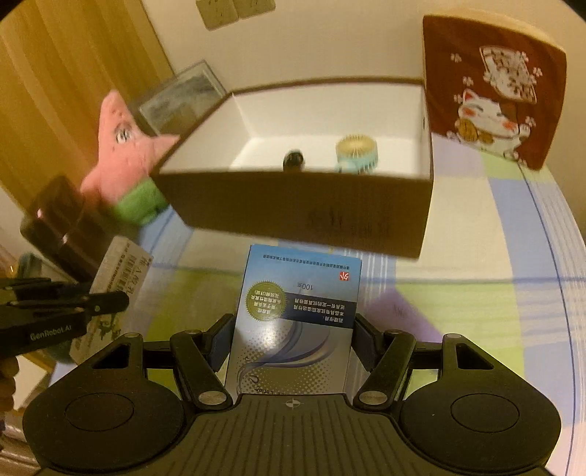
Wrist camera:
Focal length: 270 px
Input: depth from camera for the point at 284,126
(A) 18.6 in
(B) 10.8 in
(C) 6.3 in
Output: A
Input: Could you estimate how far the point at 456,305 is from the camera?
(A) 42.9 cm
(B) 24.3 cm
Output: B
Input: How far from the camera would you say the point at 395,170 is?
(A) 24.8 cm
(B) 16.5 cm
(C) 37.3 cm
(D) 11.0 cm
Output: C
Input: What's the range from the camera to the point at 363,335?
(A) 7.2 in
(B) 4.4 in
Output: B
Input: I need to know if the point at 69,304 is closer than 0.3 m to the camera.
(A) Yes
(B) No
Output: A
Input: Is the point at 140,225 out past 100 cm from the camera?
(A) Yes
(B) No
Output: B
